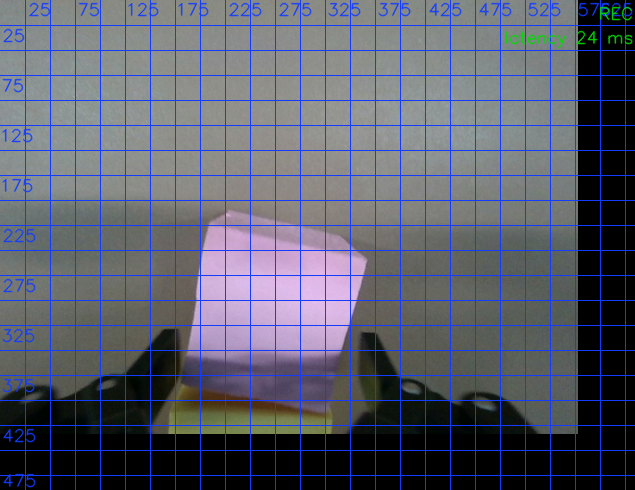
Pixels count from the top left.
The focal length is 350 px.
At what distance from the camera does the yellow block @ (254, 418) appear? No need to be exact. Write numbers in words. Thirteen centimetres.
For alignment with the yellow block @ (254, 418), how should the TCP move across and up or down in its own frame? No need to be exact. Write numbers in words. Zero centimetres to the left, one centimetre down.
